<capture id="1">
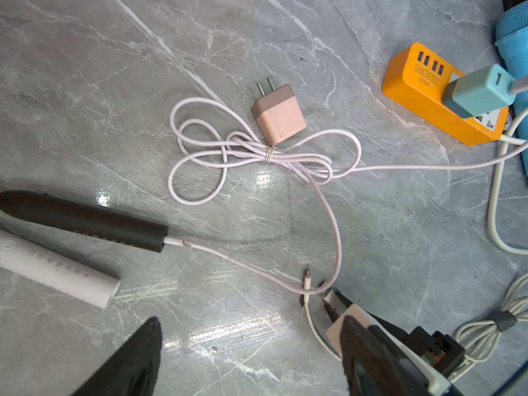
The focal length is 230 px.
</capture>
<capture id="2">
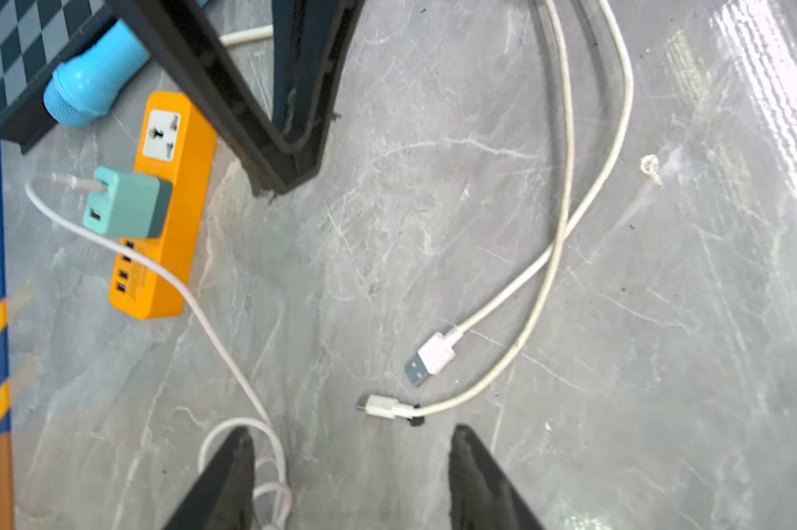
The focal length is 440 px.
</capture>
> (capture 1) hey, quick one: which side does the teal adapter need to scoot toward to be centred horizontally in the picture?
Left
